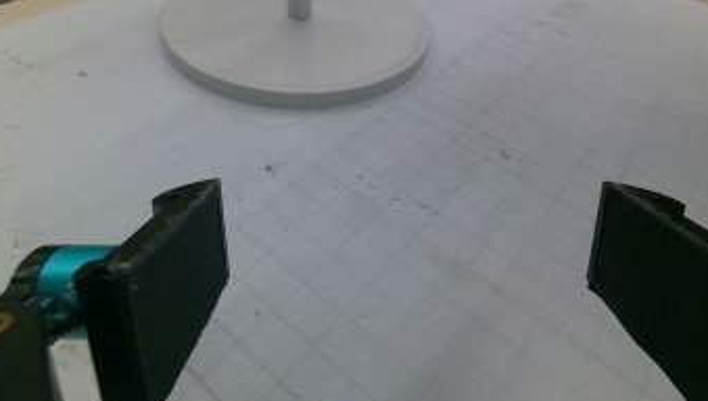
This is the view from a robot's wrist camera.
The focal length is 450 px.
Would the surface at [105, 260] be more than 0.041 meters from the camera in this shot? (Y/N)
Y
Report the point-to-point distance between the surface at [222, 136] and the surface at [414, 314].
0.154 meters
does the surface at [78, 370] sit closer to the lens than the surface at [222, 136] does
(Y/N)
Y
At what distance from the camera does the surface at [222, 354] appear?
0.190 meters
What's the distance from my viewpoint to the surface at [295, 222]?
0.236 meters
